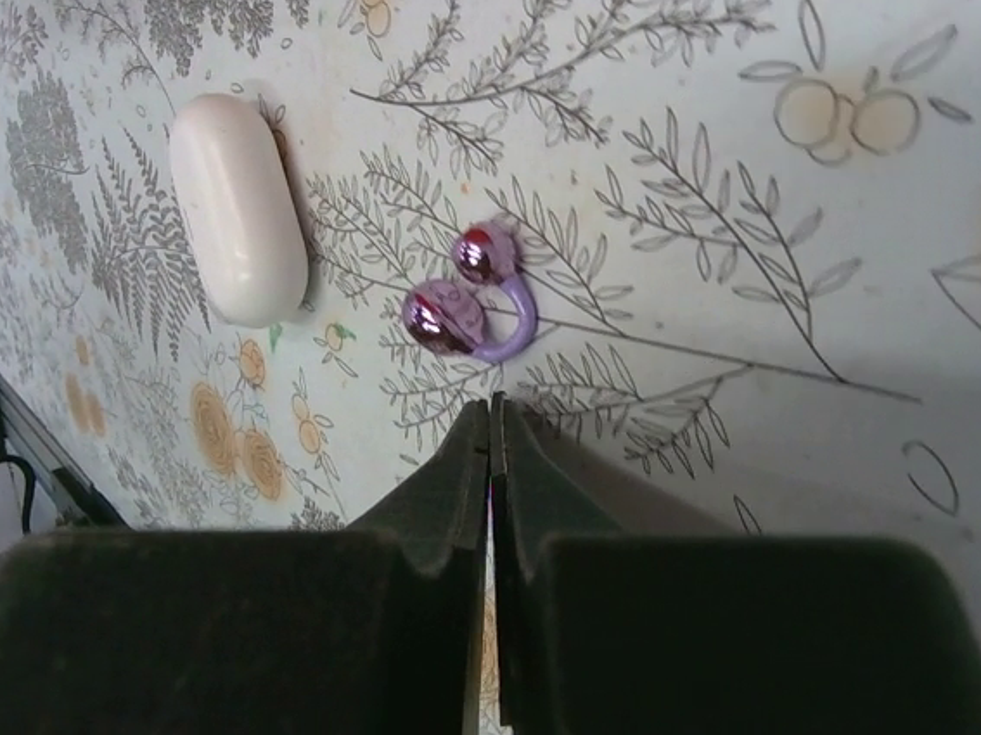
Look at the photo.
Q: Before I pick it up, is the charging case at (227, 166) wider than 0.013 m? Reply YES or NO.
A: YES.
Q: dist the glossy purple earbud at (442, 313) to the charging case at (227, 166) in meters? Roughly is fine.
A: Approximately 0.08 m.
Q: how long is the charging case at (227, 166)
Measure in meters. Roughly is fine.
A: Approximately 0.07 m.
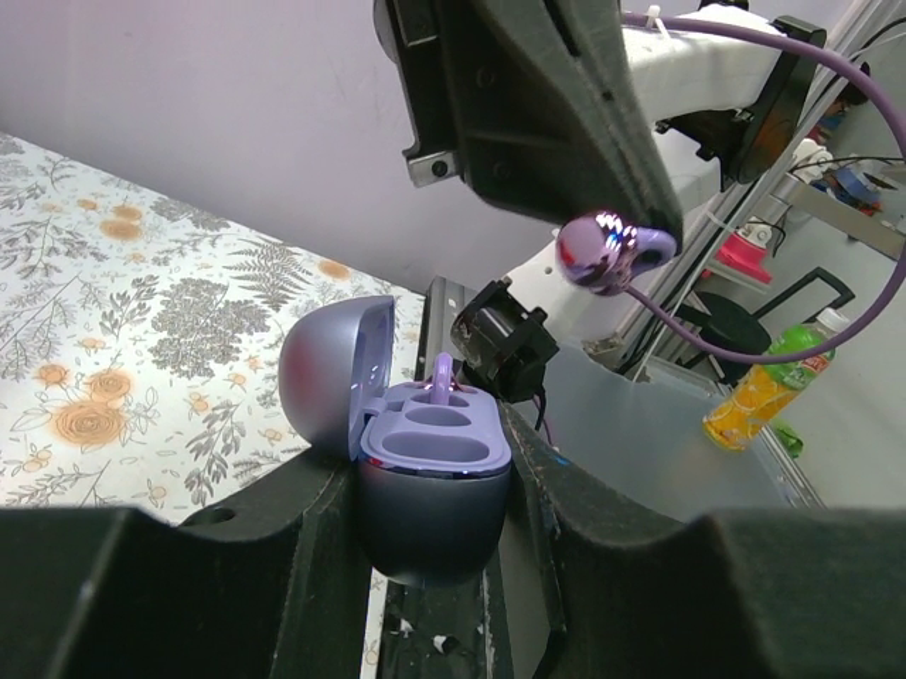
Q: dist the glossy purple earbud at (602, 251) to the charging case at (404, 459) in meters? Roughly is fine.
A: Approximately 0.07 m.
